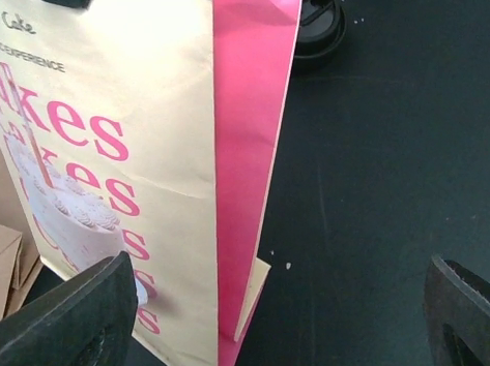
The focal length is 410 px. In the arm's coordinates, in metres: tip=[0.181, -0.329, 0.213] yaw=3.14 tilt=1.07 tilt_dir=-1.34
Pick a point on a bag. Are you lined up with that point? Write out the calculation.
Bag: pixel (137, 135)
Going straight down, the gripper lands at: (407, 357)
Error right in the picture ~ -0.069 m
Error up in the picture ~ 0.067 m
Picture right, in the arm's axes = (cos(yaw), sin(yaw)) = (cos(3.14), sin(3.14)) = (-1.000, 0.002)
Picture up, in the arm's axes = (-sin(yaw), cos(yaw)) = (-0.002, -1.000)
Move = error right * picture right + error up * picture up = -0.069 * (-1.000, 0.002) + 0.067 * (-0.002, -1.000) = (0.069, -0.067) m
Target = tip + move = (0.181, -0.329) + (0.069, -0.067) = (0.250, -0.396) m
Length of the move = sqrt(0.069**2 + (-0.067)**2) = 0.096 m
Lined up (within 0.02 m)? 0.096 >= 0.02, so no
